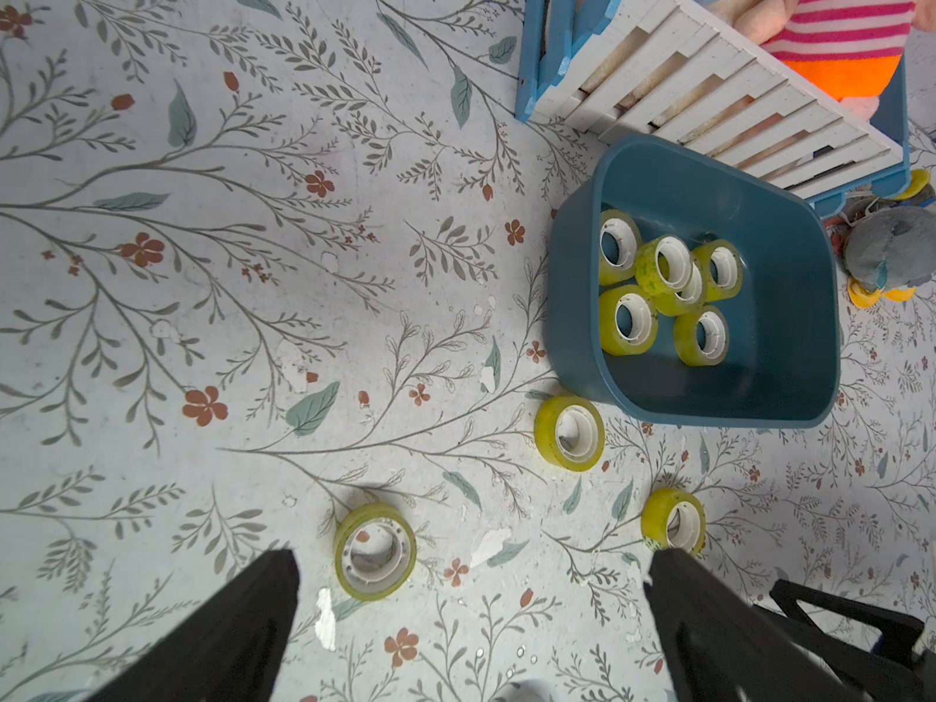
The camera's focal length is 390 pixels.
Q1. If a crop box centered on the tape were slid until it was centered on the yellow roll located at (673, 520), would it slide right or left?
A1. Right

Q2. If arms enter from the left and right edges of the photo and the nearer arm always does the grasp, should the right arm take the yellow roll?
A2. Yes

